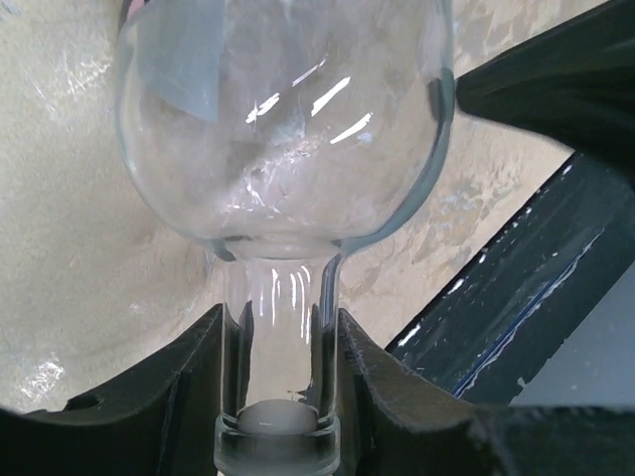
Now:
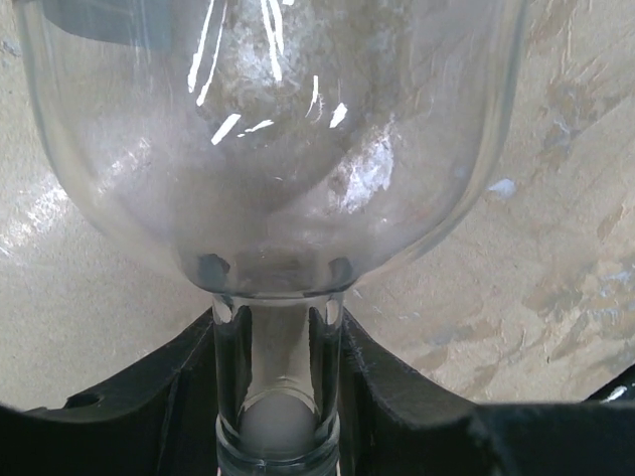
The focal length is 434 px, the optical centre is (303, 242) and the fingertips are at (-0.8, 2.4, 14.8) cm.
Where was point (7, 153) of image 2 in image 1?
[0, 91]
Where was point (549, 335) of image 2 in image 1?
[412, 243]
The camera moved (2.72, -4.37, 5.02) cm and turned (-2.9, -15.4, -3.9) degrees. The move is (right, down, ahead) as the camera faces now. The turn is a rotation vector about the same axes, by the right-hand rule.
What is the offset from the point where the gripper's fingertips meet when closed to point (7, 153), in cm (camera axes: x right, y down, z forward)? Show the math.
Match in image 1: (0, 91)
Lens distortion: small
Corrected for the turn = (0, 91) rotated by (2.9, 15.4, 3.9) degrees = (155, 73)
Disparity in x = 155 - 7 = 148 px
Pixels from centre = 155 - 303 = -148 px
Depth = (focal length * move right - pixels from centre * move ahead) / disparity = (434 * 2.72 - (-148) * 5.02) / 148 = (1180.48 - (-742.96)) / 148 = 1923.44 / 148 = 13.0 cm
Right of the camera = (x - centre x) * depth / focal length = (7 - 303) * 13.0 / 434 = -8.9 cm
Down from the camera = (y - centre y) * depth / focal length = (153 - 242) * 13.0 / 434 = -2.7 cm
Offset = (right, down, depth) - fingertips = (-8.9, -2.7, 13.0) - (-0.8, 2.4, 14.8) = (-8.1, -5.1, -1.8) cm
If I closed now, would that point be between the fingertips? no
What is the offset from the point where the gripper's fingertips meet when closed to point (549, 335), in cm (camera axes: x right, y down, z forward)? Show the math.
Match in image 1: (412, 243)
Lens distortion: small
Corrected for the turn = (412, 243) rotated by (2.9, 15.4, 3.9) degrees = (549, 232)
Disparity in y = 232 - 335 = -103 px
Pixels from centre = 232 - 242 = -10 px
Depth = (focal length * move down - pixels from centre * move ahead) / disparity = (434 * (-4.37) - (-10) * 5.02) / (-103) = (-1896.58 - (-50.2)) / (-103) = -1846.38 / (-103) = 17.9 cm
Right of the camera = (x - centre x) * depth / focal length = (549 - 303) * 17.9 / 434 = 10.1 cm
Down from the camera = (y - centre y) * depth / focal length = (335 - 242) * 17.9 / 434 = 3.8 cm
Offset = (right, down, depth) - fingertips = (10.1, 3.8, 17.9) - (-0.8, 2.4, 14.8) = (10.9, 1.4, 3.1) cm
If I closed now, would that point be between the fingertips? no
